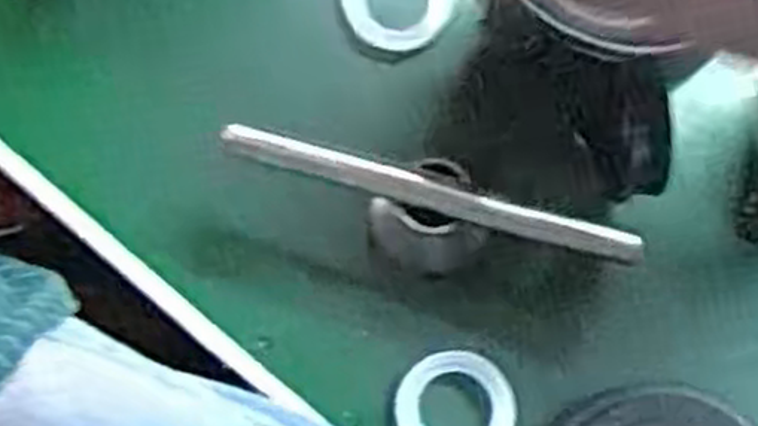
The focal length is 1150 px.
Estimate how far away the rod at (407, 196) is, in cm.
54.0
